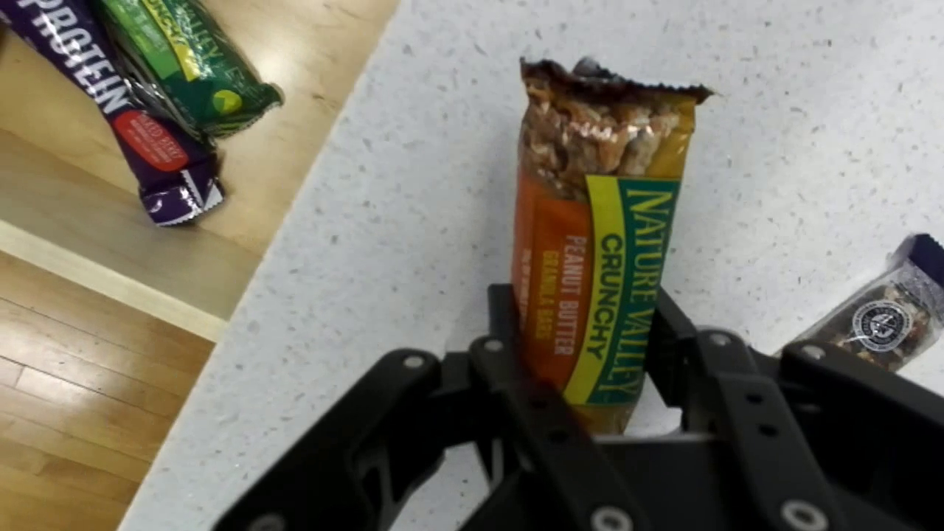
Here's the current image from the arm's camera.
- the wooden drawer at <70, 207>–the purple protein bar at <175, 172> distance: 5.1 cm
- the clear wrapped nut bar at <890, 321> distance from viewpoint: 21.4 cm
